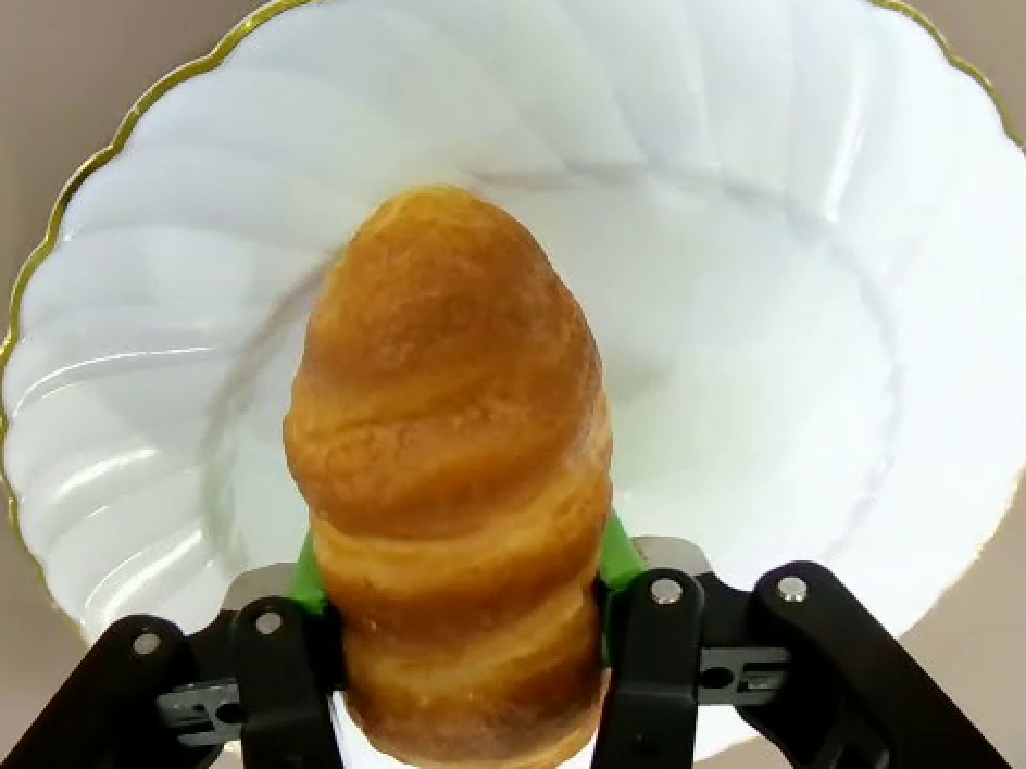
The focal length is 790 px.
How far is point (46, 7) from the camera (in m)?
0.11
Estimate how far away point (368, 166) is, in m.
0.11
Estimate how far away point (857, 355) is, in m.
0.13
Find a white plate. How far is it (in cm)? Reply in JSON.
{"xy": [746, 190], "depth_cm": 11.1}
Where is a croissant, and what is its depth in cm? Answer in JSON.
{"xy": [453, 450], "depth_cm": 9.5}
